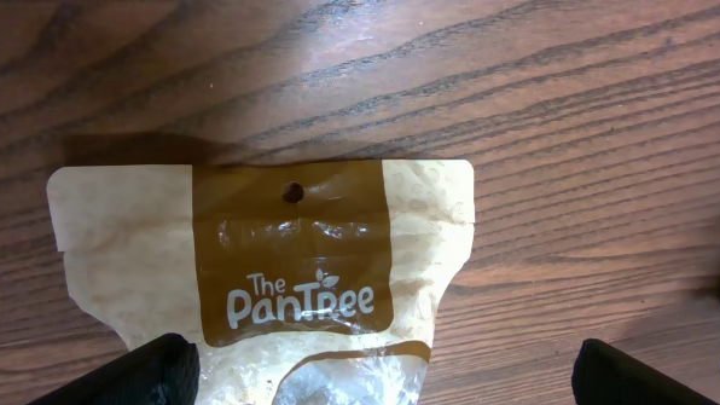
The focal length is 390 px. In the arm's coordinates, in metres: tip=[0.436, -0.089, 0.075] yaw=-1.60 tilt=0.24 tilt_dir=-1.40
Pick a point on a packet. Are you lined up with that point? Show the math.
Packet: at (289, 264)
Going straight down, the gripper lands at: (342, 253)
Error right in the image ≈ -0.019 m
Error up in the image ≈ -0.002 m
Image right, in the arm's axes = (cos(yaw), sin(yaw)) = (cos(-1.60), sin(-1.60)) = (-0.029, -1.000)
Image up, in the arm's axes = (-sin(yaw), cos(yaw)) = (1.000, -0.029)
Move = error right × image right + error up × image up = -0.019 × (-0.029, -1.000) + (-0.002) × (1.000, -0.029) = (-0.001, 0.019) m
Goal = tip + move = (0.436, -0.089) + (-0.001, 0.019) = (0.435, -0.070) m
Length of the move = √((-0.001)² + 0.019²) = 0.019 m
Lined up (within 0.02 m)? 0.019 < 0.02, so yes
